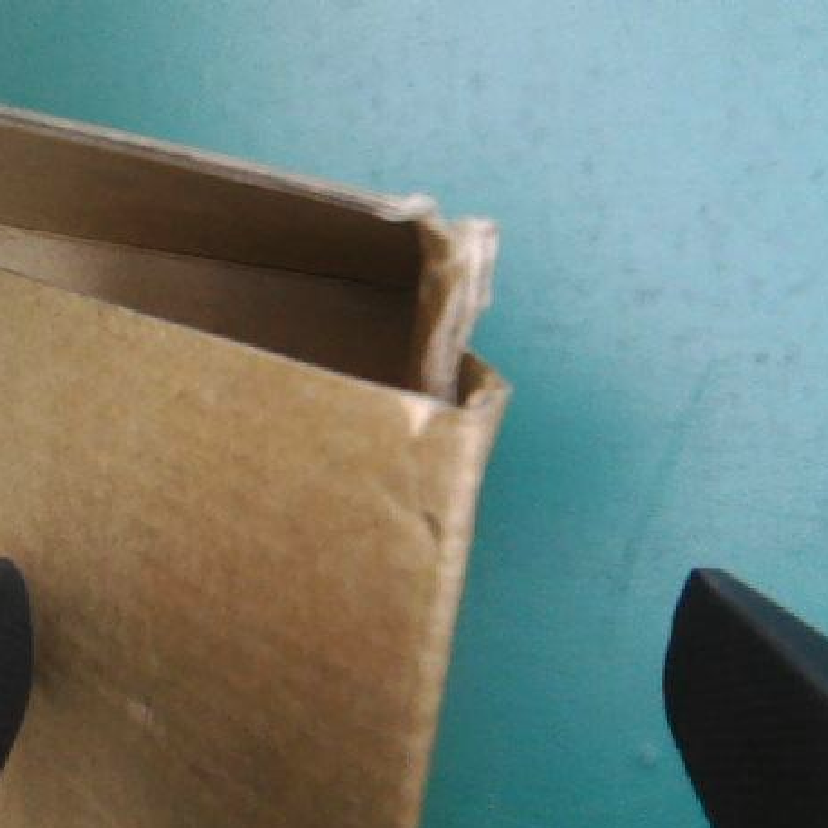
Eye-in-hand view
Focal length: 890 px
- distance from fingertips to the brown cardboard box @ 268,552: 3.0 centimeters
